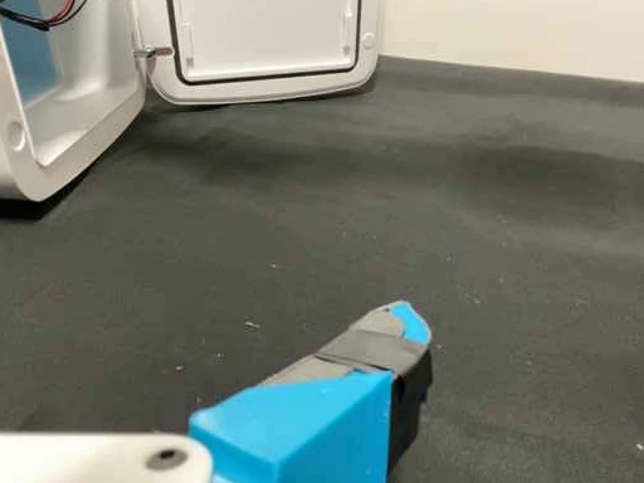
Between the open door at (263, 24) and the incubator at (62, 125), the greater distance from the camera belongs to the open door.
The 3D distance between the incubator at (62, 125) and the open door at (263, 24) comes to 24 cm.
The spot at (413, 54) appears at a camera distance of 71 cm.
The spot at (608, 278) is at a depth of 25 cm.
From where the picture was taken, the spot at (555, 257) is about 27 cm away.
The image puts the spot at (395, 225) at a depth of 30 cm.
